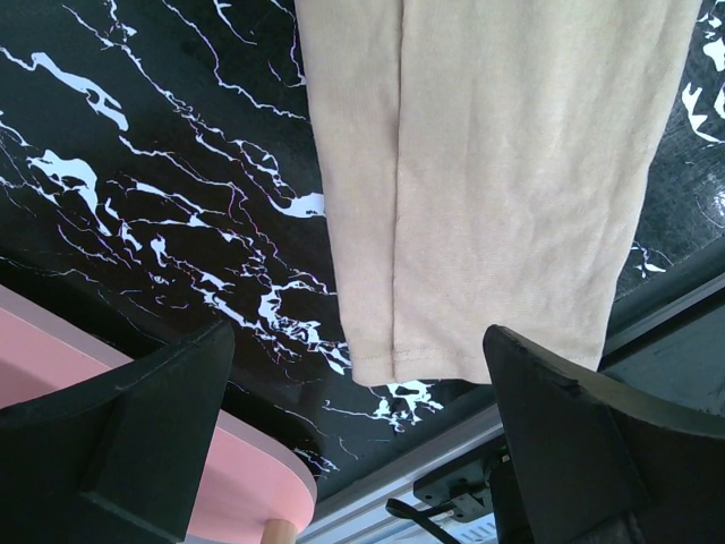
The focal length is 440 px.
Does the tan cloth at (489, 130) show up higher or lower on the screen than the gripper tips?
higher
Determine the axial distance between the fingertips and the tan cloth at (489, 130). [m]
about 0.105 m
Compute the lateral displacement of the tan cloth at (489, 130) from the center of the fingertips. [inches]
right by 2.4 in
